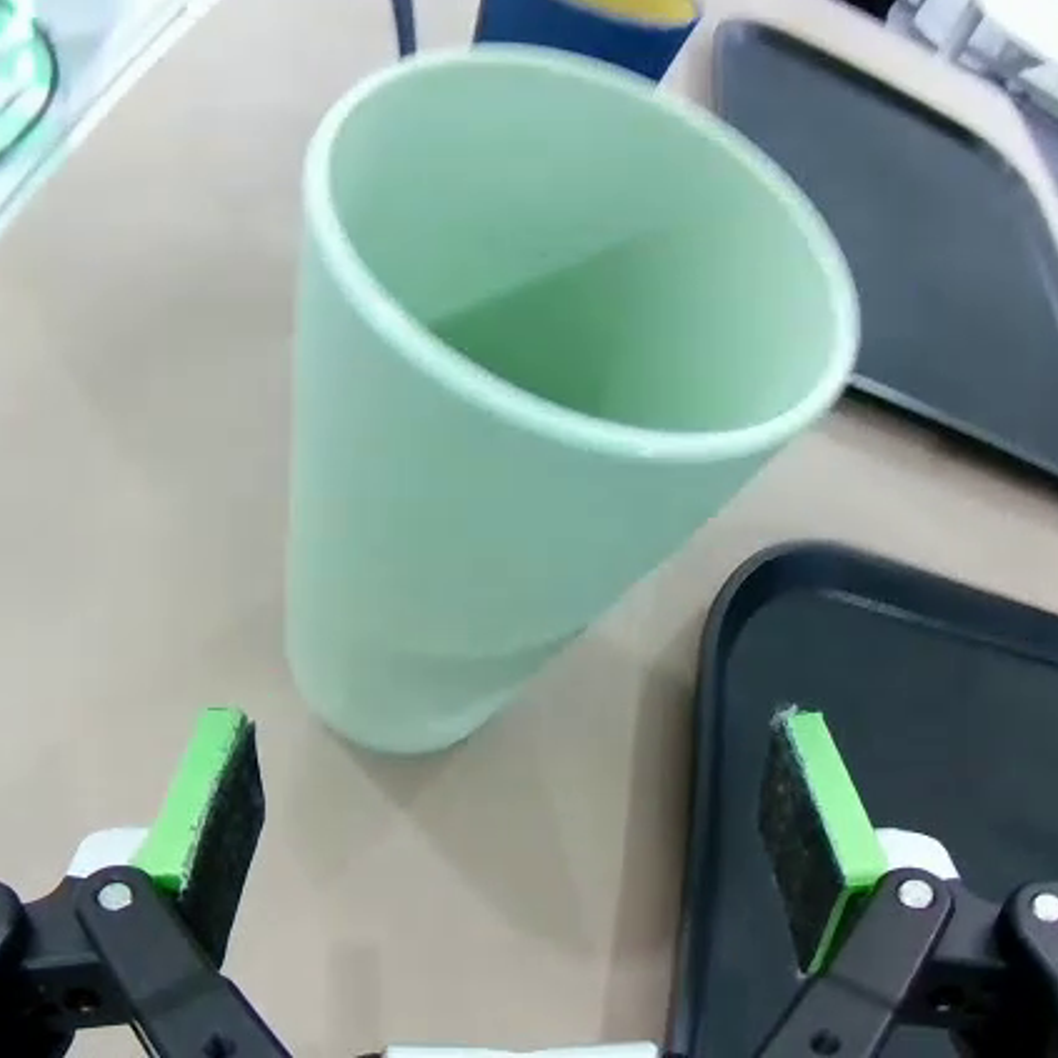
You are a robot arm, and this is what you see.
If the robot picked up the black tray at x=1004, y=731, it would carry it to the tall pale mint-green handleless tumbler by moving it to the left in the frame.
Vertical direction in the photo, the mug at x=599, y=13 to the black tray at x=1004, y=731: down.
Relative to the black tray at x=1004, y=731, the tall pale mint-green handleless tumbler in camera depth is closer.
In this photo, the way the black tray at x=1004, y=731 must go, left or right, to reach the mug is left.
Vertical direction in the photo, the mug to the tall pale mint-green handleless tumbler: down.
